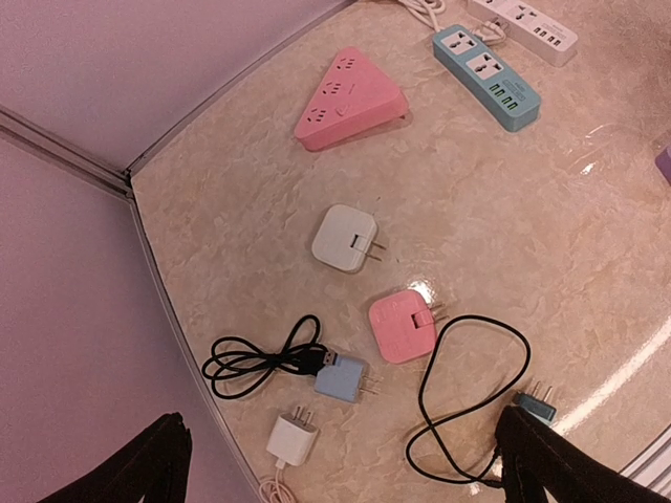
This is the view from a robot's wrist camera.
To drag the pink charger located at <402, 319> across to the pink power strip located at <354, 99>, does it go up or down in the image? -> Up.
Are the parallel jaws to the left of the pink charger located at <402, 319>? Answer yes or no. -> Yes.
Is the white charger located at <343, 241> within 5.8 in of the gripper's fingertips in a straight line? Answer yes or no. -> No.
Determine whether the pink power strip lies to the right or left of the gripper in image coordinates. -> Right.
